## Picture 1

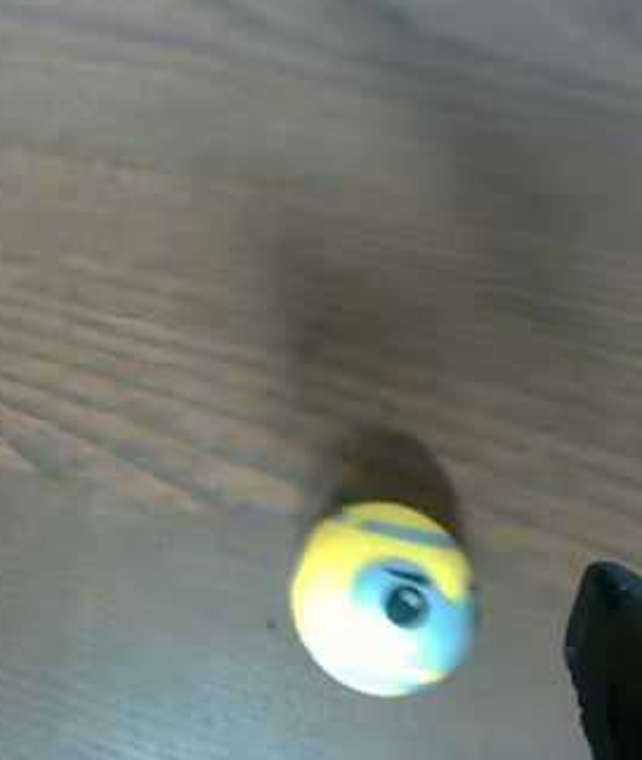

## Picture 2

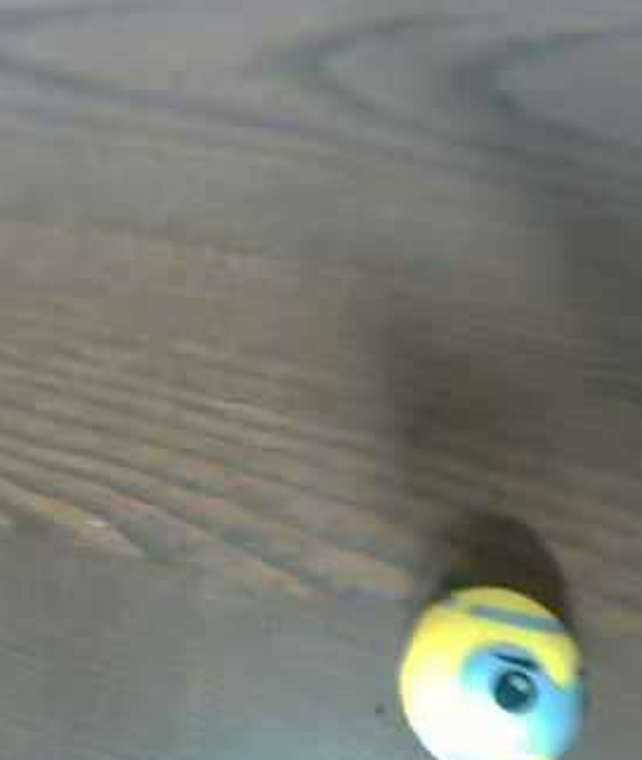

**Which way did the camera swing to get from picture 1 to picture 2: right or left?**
left

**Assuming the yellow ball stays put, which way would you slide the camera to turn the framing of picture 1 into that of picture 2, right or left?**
left

